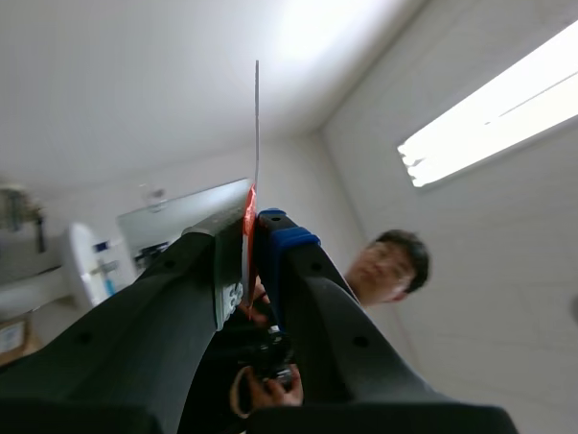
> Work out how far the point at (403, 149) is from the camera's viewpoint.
That's 7 feet.
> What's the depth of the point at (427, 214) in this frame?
Around 7 feet.
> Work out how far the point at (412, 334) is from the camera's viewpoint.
The point at (412, 334) sits about 8 feet away.
